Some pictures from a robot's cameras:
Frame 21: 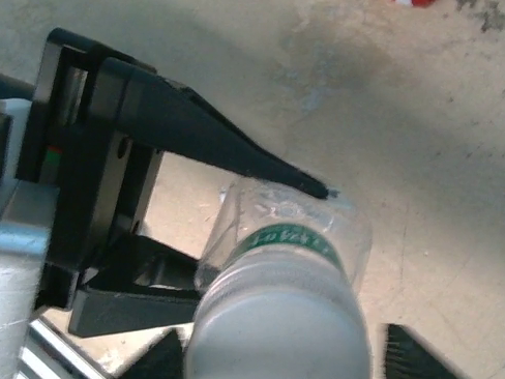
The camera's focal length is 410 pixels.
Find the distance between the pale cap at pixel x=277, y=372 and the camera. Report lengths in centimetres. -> About 7.8 centimeters
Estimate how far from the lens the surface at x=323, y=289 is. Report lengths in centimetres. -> About 8.0 centimeters
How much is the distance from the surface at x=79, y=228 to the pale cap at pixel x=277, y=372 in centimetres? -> About 8.5 centimeters
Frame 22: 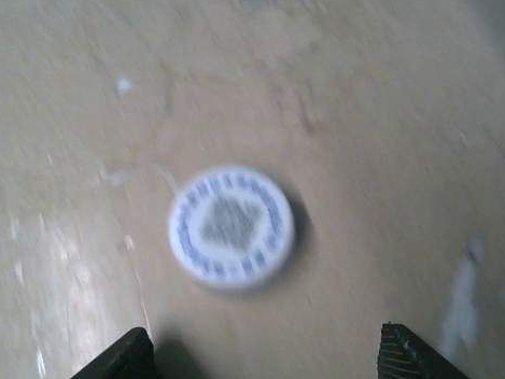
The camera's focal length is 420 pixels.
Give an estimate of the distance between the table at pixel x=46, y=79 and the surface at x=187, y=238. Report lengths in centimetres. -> About 7.2 centimeters
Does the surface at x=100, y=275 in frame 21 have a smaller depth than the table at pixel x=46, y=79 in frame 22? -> No
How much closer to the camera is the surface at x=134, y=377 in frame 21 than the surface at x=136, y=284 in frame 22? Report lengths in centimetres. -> 3.6 centimeters
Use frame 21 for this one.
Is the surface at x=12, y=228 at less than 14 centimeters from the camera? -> Yes
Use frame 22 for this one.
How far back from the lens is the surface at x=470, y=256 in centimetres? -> About 10.2 centimeters
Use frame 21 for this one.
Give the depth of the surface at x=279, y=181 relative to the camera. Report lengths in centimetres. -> About 14.6 centimeters
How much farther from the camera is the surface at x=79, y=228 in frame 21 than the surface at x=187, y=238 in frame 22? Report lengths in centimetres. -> 3.4 centimeters
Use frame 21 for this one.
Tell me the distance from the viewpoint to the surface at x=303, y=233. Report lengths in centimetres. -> About 11.4 centimeters
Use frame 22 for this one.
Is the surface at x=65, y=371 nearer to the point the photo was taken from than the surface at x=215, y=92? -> Yes
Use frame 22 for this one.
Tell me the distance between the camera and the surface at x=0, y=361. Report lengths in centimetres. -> About 10.0 centimeters
